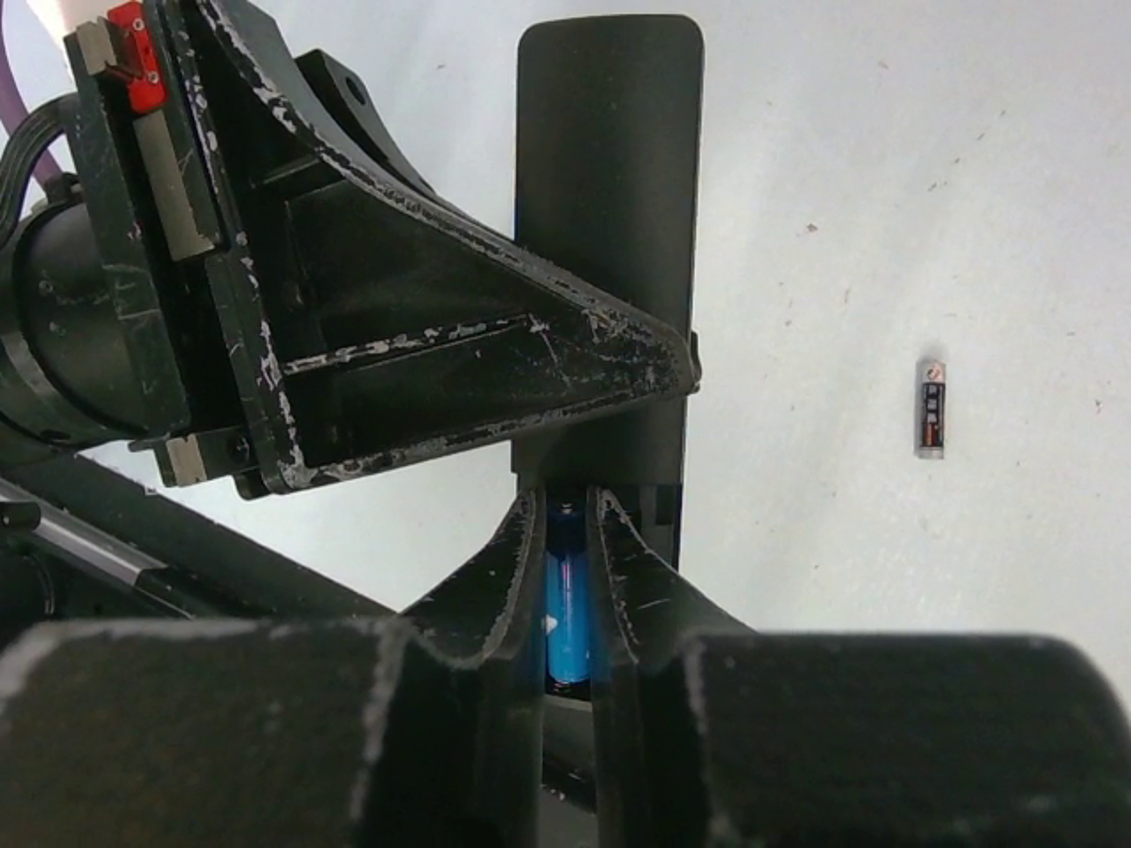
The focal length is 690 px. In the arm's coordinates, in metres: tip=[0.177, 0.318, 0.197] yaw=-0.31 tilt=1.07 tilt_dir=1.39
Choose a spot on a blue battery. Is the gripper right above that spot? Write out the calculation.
Blue battery: pixel (568, 560)
Where the gripper would land: (567, 506)
Error right in the picture ≈ 0.000 m
Error up in the picture ≈ -0.012 m
Picture right, in the arm's axes = (cos(yaw), sin(yaw)) = (cos(-0.31), sin(-0.31)) = (0.952, -0.305)
Picture up, in the arm's axes = (-sin(yaw), cos(yaw)) = (0.305, 0.952)
Move = error right × picture right + error up × picture up = 0.000 × (0.952, -0.305) + (-0.012) × (0.305, 0.952) = (-0.004, -0.011) m
New position = tip + move = (0.177, 0.318) + (-0.004, -0.011) = (0.173, 0.307) m
Distance to move = √((-0.004)² + (-0.011)²) = 0.012 m
Lined up (within 0.02 m)? 0.012 < 0.02, so yes
